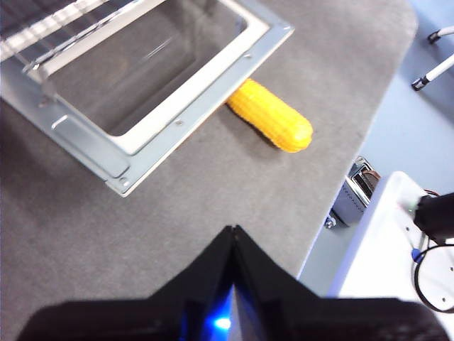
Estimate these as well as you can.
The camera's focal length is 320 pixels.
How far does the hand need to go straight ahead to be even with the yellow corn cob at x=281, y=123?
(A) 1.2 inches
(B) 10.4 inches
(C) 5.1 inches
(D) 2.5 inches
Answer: (B) 10.4 inches
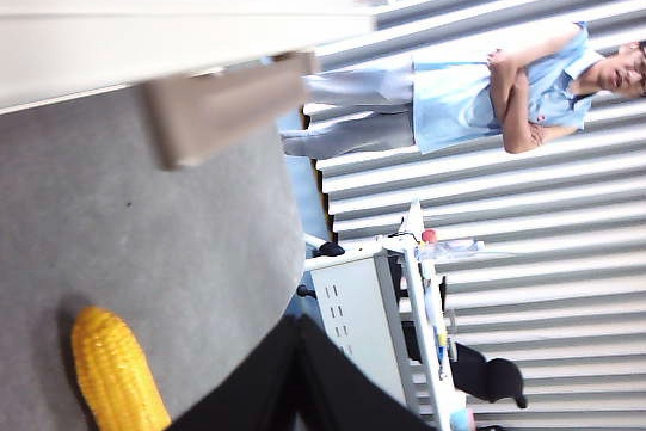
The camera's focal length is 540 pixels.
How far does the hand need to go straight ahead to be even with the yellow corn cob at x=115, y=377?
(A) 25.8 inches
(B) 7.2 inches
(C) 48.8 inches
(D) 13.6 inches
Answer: (B) 7.2 inches
